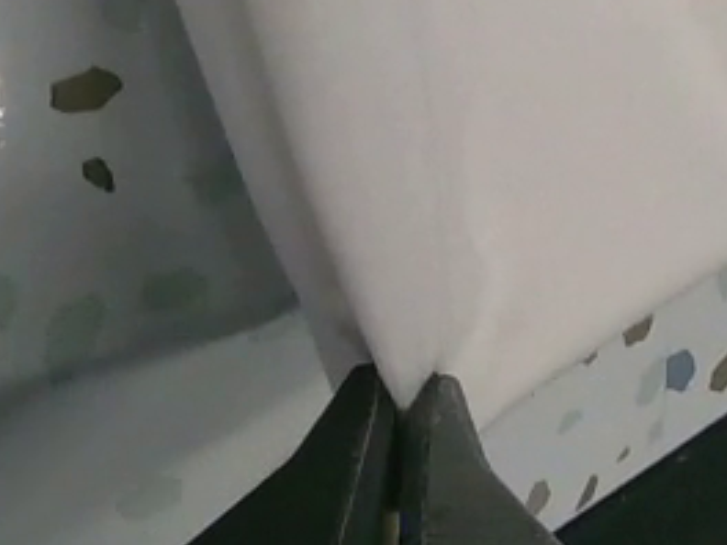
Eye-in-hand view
Estimate how far from the lens point [194, 265] is. -> The estimated depth of point [194, 265] from the camera is 17.2 centimetres.
In terms of depth, which comes first from the camera: point [271, 480] or point [477, 48]? -> Comparing how far point [271, 480] and point [477, 48] are from the camera, the nearer is point [271, 480].
Camera distance of point [560, 72]? -> From the viewpoint of this photo, point [560, 72] is 16.5 centimetres away.
distance point [271, 480] and point [477, 48] -> Measured point to point, point [271, 480] and point [477, 48] are 7.7 centimetres apart.
Checking: how far is point [218, 185] from my camera right now? -> Along the camera's viewing axis, point [218, 185] is 17.1 centimetres out.
What distance is point [92, 150] from the camera at? -> Point [92, 150] sits 15.5 centimetres from the camera.
How far do you reckon point [218, 185] is from point [648, 139]? -> The Euclidean distance from point [218, 185] to point [648, 139] measures 7.1 centimetres.
